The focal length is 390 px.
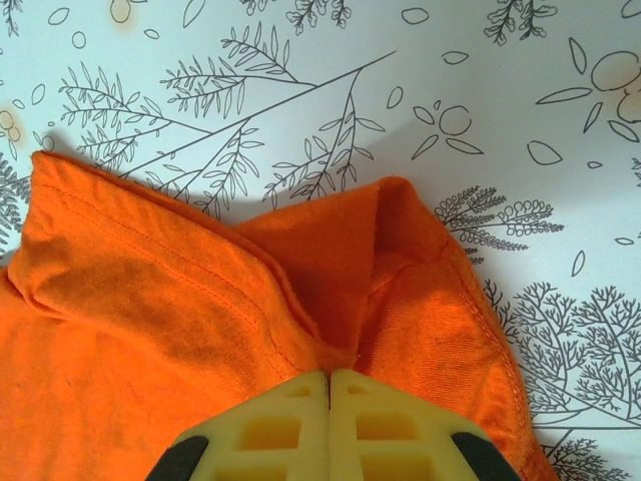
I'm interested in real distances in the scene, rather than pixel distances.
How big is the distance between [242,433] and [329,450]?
0.65 inches

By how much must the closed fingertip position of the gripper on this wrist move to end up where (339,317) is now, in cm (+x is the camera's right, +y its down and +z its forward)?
(0.4, -1.2, 2.7)

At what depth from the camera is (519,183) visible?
10.5 centimetres

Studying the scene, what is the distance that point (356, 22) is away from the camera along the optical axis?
0.107 meters

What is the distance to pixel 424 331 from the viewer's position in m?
0.115

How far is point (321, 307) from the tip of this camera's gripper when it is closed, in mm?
33

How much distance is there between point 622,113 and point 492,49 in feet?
0.113

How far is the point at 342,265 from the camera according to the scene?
0.391 ft

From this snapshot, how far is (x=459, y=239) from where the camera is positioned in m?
0.114

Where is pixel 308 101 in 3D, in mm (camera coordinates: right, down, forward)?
(-4, -42, 118)

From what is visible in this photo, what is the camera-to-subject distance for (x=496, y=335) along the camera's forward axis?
0.365 feet

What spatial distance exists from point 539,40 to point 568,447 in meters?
0.119

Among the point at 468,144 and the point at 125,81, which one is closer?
the point at 468,144

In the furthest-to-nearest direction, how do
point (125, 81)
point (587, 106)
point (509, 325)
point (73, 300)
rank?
point (73, 300) > point (125, 81) > point (509, 325) > point (587, 106)

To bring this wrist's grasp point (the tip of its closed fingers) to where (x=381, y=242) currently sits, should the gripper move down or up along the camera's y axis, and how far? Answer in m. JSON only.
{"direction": "up", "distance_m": 0.035}

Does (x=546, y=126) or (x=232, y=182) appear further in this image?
(x=232, y=182)

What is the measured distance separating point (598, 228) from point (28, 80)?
0.670ft

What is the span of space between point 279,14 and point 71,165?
3.97 inches

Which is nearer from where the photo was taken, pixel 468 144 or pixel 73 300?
pixel 468 144

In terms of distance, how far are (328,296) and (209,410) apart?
86 mm

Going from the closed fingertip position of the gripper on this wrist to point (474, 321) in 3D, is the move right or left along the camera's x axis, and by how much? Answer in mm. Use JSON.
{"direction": "right", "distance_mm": 42}

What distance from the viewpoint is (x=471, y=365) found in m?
0.114

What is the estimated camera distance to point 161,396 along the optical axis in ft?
0.573

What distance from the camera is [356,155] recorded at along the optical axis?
117 millimetres

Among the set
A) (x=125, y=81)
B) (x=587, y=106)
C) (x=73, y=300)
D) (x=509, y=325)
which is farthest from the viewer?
(x=73, y=300)

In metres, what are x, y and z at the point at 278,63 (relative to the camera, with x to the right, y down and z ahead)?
(-0.013, -0.053, 0.117)

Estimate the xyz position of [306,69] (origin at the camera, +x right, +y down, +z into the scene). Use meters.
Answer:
(-0.005, -0.050, 0.115)
